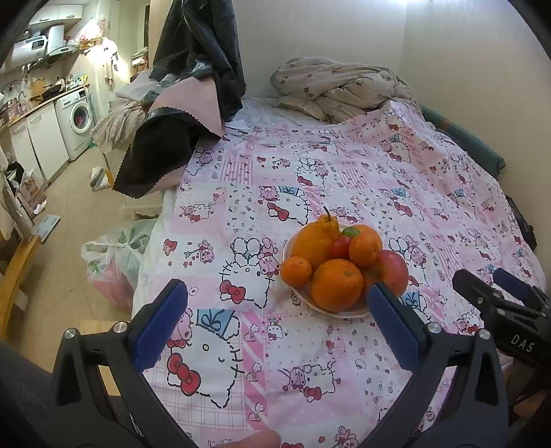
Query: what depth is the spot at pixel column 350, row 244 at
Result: 27.1 centimetres
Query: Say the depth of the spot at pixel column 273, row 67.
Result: 129.4 centimetres
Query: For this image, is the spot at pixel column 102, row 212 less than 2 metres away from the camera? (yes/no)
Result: yes
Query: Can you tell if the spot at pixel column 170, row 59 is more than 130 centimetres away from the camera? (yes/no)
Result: no
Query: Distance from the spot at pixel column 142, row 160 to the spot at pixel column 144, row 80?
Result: 57.6 centimetres
